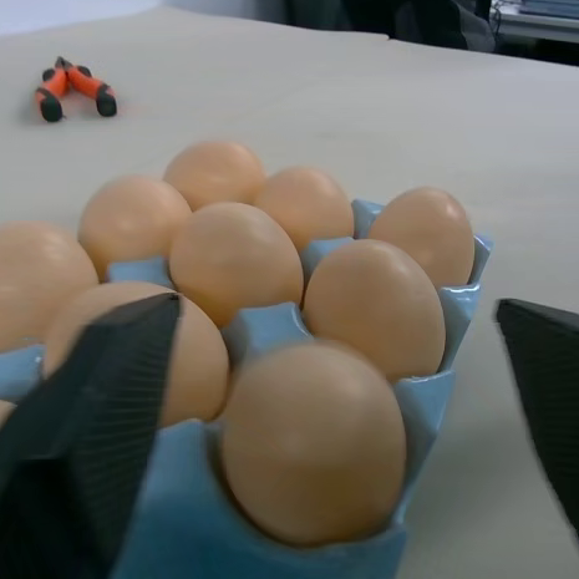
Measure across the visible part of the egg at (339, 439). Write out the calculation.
Actual span ~ 4.0 cm
Endpoints: (221, 458), (403, 429)
Span in pixels = sqrt((403 - 221)**2 + (458 - 429)**2) = 184 px
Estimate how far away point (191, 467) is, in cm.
9.7
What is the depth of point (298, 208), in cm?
19.8
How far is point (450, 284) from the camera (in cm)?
17.3
